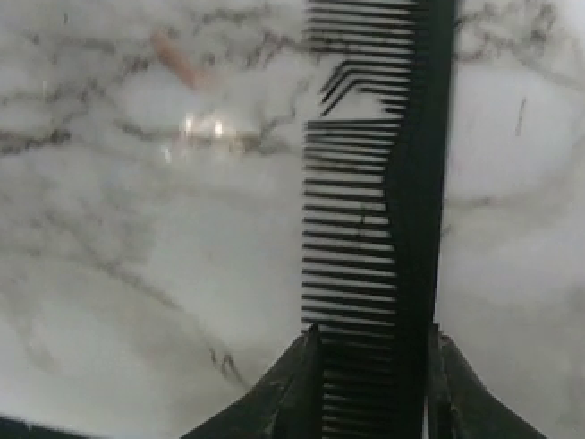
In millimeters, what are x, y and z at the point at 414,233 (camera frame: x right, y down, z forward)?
(25, 3, 141)

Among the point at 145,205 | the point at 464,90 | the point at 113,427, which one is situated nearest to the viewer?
the point at 464,90

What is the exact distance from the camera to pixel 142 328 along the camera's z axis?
0.529ft

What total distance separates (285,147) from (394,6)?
0.112 ft

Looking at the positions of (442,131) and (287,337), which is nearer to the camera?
(442,131)

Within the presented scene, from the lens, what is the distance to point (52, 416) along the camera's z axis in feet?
0.571

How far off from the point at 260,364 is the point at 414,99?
6.8cm

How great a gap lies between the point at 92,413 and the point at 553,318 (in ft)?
0.357

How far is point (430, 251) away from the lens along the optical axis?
0.464 feet

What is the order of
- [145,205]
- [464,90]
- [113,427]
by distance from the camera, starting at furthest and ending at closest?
[113,427]
[145,205]
[464,90]

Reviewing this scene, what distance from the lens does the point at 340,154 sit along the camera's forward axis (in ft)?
0.457

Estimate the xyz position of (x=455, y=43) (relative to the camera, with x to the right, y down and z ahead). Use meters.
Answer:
(0.030, -0.032, 0.128)

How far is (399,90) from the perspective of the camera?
0.436ft

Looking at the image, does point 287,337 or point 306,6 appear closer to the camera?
point 306,6

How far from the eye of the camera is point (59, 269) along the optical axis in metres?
0.160

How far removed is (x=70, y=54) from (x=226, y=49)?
0.100 ft

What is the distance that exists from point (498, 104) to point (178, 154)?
0.064m

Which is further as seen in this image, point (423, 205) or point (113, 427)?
point (113, 427)

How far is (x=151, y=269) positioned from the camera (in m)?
0.156

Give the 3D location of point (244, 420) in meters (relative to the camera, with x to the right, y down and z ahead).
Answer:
(-0.007, 0.029, 0.101)

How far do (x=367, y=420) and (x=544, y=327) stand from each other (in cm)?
4.5

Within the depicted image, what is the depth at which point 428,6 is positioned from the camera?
0.417 ft

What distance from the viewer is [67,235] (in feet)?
0.517
